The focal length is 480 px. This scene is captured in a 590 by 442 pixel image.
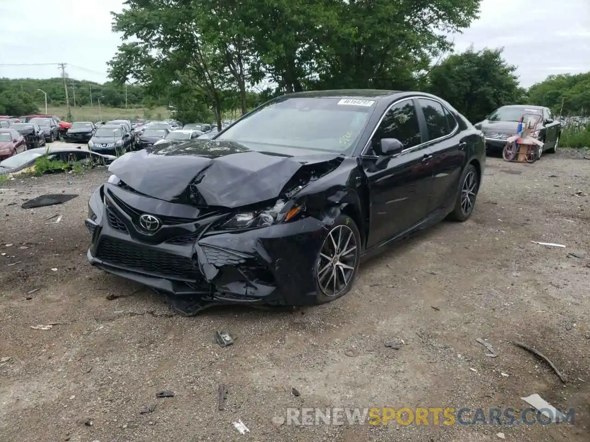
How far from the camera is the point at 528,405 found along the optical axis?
2742mm

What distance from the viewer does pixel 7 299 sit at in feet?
12.4

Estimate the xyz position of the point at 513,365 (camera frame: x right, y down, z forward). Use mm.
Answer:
(1426, 945, 3117)

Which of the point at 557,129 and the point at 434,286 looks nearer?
the point at 434,286

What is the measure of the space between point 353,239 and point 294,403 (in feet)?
5.20

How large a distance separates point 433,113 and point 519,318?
2609mm

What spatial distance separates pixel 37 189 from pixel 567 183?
1015 centimetres

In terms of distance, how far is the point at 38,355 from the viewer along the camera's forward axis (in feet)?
9.99

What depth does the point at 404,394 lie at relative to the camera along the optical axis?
2.77 m

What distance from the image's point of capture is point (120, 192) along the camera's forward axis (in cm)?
365

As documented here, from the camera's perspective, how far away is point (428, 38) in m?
21.9

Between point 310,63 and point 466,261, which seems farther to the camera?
point 310,63

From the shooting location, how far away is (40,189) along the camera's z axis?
856cm

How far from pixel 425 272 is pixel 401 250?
0.61 metres

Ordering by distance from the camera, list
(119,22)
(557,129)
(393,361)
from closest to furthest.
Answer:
(393,361) → (557,129) → (119,22)

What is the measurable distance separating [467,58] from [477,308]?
29644mm

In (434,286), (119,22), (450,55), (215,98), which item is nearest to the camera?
(434,286)

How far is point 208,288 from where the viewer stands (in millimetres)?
3332

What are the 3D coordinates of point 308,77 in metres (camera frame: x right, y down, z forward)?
(0.57, -6.25, 20.83)

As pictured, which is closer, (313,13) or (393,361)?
(393,361)

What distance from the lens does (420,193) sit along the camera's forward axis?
4.85 metres

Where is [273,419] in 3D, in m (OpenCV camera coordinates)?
(-0.12, 1.05, 2.53)

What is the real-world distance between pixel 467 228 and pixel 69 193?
6.25m
